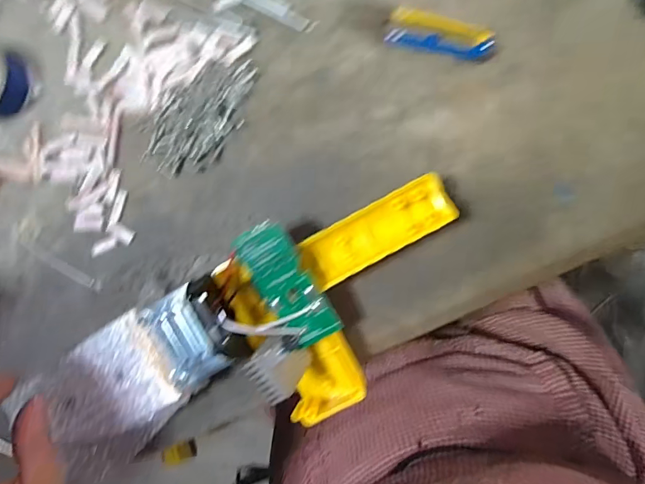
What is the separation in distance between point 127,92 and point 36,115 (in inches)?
2.86

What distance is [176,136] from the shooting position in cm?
30.3

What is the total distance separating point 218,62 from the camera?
30.3 cm

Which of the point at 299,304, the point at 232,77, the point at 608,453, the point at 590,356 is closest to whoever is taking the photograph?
the point at 299,304

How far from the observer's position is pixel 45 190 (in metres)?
0.321

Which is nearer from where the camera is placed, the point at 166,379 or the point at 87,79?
the point at 166,379

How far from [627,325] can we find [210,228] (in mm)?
1114

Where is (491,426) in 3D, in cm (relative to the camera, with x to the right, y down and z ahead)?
(14.5, 15.9, 35.5)

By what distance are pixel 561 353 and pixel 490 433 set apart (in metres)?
0.129

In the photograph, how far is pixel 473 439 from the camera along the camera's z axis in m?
0.350

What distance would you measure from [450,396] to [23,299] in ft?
1.180

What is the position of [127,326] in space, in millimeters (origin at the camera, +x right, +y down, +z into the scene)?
(-128, 56, 283)

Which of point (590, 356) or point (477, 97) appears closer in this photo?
point (477, 97)

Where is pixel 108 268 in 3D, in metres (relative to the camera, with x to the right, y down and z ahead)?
(-0.155, 0.019, 0.312)

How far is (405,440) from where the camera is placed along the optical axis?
36.5 centimetres

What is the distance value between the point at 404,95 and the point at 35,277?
29.7 cm

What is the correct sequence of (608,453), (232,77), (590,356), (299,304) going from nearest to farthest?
(299,304), (232,77), (608,453), (590,356)

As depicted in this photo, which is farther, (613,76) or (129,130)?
(129,130)

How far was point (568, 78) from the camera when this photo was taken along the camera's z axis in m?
0.270

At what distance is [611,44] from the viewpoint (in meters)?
0.262

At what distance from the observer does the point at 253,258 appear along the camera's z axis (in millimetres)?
262

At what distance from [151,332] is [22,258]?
0.129 metres

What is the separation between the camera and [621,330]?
1016 mm
